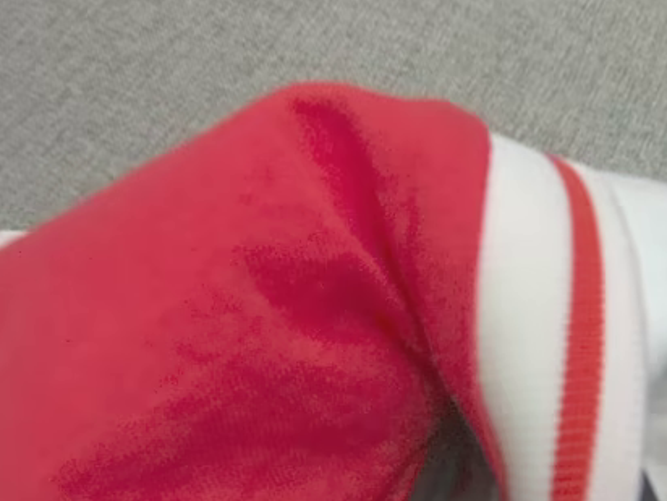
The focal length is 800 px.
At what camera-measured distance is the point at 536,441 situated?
0.244 feet

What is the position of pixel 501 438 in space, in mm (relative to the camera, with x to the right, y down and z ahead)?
(17, 19, 77)

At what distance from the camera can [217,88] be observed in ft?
0.63

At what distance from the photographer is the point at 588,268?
8.1 cm

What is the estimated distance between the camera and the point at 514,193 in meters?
0.09

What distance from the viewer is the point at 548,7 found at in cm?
20.5

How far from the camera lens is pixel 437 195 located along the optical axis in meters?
0.09

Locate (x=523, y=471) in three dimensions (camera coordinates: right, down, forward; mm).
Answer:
(18, 22, 74)

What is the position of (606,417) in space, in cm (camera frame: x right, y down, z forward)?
(2.7, 1.6, 7.4)

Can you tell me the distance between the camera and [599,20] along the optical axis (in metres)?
0.20

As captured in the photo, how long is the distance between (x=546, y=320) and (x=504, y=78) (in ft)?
0.41

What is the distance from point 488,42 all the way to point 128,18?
8.4cm

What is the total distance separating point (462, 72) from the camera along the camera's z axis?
19.4cm

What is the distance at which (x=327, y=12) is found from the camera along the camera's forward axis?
0.20 m
